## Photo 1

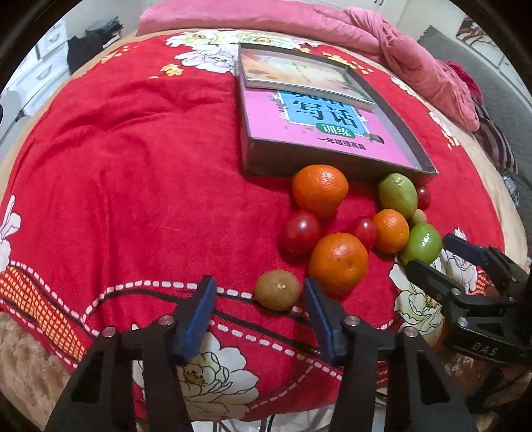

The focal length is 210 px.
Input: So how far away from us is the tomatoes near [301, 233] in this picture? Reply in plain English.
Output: The camera's distance to the tomatoes near [301, 233] comes out to 130 mm.
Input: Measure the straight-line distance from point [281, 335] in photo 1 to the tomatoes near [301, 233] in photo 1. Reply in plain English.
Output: The actual distance between point [281, 335] in photo 1 and the tomatoes near [301, 233] in photo 1 is close to 67 mm.
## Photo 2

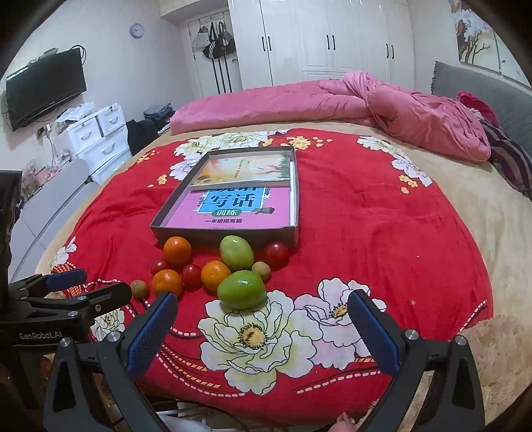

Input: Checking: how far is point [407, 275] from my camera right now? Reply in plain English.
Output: Point [407, 275] is at a depth of 204 mm.
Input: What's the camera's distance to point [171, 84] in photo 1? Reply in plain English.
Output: Along the camera's viewing axis, point [171, 84] in photo 1 is 191 mm out.
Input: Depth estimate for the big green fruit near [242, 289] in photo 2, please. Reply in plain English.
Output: The depth of the big green fruit near [242, 289] in photo 2 is 207 mm.
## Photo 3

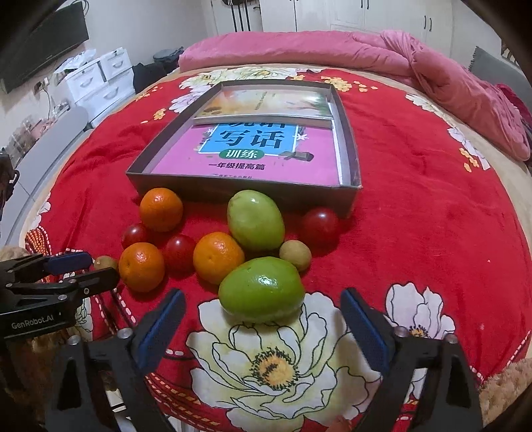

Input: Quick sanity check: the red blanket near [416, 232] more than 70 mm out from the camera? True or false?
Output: true
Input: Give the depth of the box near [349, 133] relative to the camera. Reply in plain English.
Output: Relative to the camera, the box near [349, 133] sits at a depth of 187 mm.
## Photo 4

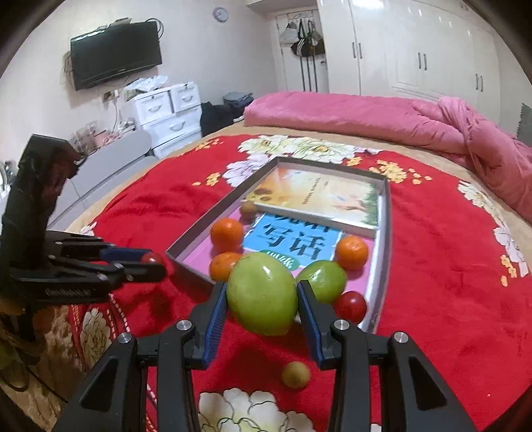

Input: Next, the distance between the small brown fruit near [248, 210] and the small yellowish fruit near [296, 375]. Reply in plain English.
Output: Straight-line distance, the small brown fruit near [248, 210] to the small yellowish fruit near [296, 375]: 212 mm.
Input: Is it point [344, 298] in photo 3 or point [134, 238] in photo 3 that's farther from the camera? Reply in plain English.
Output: Of the two, point [344, 298] in photo 3 and point [134, 238] in photo 3, the farther is point [134, 238] in photo 3.
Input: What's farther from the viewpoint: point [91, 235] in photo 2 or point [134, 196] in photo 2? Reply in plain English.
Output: Between point [91, 235] in photo 2 and point [134, 196] in photo 2, the one lying at greater depth is point [134, 196] in photo 2.
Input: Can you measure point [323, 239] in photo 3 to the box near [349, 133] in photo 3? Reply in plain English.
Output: Measured in 3D, the distance from point [323, 239] in photo 3 to the box near [349, 133] in photo 3 is 129 mm.
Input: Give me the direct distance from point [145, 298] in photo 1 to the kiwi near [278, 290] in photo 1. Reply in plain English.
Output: The distance from point [145, 298] in photo 1 to the kiwi near [278, 290] in photo 1 is 84 mm.
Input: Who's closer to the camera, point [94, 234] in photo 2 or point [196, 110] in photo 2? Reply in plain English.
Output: When point [94, 234] in photo 2 and point [196, 110] in photo 2 are compared by distance to the camera, the closer is point [94, 234] in photo 2.
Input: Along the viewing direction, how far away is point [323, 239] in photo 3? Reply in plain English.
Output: Judging by eye, point [323, 239] in photo 3 is 146 mm from the camera.
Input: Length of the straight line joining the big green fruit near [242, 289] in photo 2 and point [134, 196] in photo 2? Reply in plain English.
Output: From the big green fruit near [242, 289] in photo 2 to point [134, 196] in photo 2 it is 394 mm.
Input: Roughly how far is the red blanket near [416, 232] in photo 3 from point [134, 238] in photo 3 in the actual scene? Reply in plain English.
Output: The actual distance between the red blanket near [416, 232] in photo 3 and point [134, 238] in photo 3 is close to 246 mm.
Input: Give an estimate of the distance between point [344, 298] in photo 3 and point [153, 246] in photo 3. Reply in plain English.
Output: The direct distance between point [344, 298] in photo 3 and point [153, 246] in photo 3 works out to 141 mm.
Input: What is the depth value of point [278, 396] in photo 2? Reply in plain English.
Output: Point [278, 396] in photo 2 appears at a camera distance of 152 mm.
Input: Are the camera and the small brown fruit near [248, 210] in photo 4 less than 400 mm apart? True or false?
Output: true
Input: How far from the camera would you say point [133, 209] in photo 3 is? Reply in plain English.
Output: Point [133, 209] in photo 3 appears at a camera distance of 187 mm.
